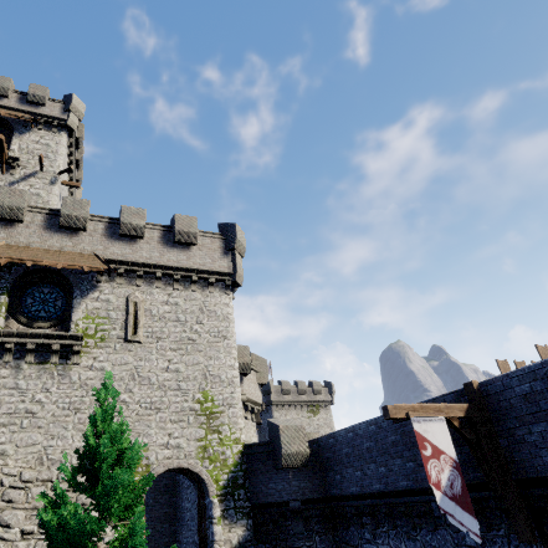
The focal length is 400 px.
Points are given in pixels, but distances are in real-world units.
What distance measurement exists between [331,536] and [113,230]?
18.4 meters

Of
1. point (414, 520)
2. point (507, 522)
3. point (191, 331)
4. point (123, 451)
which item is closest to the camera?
point (123, 451)

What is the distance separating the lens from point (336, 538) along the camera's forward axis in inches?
687

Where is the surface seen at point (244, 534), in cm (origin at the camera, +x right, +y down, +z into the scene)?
(-135, 1135, 1661)

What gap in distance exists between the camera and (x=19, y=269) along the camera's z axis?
1820 cm

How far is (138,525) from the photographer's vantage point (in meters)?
8.08

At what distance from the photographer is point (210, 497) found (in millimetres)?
16684

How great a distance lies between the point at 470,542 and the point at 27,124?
35714mm

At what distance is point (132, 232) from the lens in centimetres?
2121

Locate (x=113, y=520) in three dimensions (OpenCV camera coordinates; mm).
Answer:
(-3673, 5627, 8461)

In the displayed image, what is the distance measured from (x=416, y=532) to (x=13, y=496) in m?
14.6

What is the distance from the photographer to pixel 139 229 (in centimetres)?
2141

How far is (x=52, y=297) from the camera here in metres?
19.1

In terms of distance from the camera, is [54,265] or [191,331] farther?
[191,331]

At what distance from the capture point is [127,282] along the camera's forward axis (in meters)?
20.3

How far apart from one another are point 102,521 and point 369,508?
11.3 m

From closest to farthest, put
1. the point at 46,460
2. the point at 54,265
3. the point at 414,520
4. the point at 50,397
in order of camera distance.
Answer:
the point at 414,520 → the point at 46,460 → the point at 50,397 → the point at 54,265

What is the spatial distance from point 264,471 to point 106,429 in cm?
1057

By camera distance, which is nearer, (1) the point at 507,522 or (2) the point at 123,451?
(2) the point at 123,451

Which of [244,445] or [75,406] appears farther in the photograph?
[244,445]

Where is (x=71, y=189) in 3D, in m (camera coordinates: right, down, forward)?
(-19.14, -7.86, 36.09)

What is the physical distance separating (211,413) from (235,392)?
5.55ft

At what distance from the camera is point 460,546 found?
12313 millimetres
